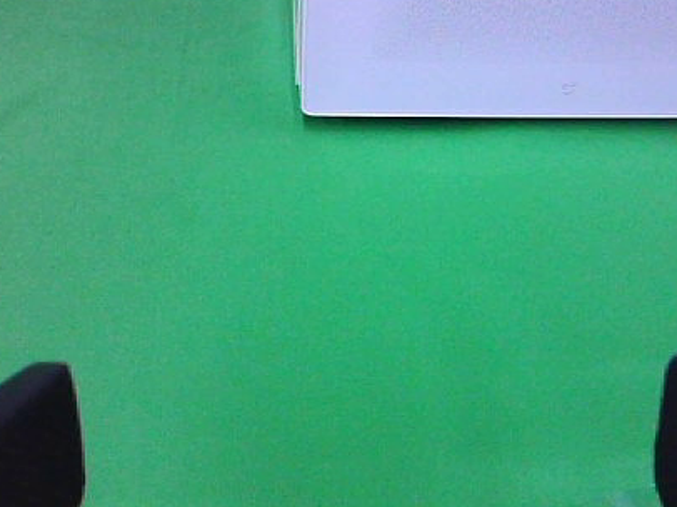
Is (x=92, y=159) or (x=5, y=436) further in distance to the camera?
(x=92, y=159)

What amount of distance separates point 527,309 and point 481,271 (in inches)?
1.39

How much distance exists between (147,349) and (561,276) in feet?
0.764

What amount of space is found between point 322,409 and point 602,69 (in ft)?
0.934

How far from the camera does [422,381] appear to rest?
426 mm

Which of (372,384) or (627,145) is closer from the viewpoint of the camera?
(372,384)

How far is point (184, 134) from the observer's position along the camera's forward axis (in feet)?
1.780

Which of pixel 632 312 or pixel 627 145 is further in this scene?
pixel 627 145

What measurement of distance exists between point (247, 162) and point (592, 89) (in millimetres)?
231

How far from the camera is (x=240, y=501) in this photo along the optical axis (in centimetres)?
38.5

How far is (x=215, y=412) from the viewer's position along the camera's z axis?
41.4 cm

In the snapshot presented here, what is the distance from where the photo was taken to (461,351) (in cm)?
43.8

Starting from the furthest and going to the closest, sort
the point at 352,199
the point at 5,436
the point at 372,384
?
the point at 352,199 → the point at 372,384 → the point at 5,436

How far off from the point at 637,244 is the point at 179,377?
0.903 ft

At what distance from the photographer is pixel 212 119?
552 mm

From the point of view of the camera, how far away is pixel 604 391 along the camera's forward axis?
16.69 inches

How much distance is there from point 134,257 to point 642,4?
336mm

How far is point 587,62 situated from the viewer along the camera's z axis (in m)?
0.515

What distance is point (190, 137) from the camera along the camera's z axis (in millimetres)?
540

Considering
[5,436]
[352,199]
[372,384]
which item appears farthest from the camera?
[352,199]

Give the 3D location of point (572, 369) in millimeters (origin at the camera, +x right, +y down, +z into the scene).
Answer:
(123, 61, 432)

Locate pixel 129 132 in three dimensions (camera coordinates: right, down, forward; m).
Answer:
(-0.137, -0.080, 0.544)

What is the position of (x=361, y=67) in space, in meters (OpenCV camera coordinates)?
(0.014, -0.116, 0.508)
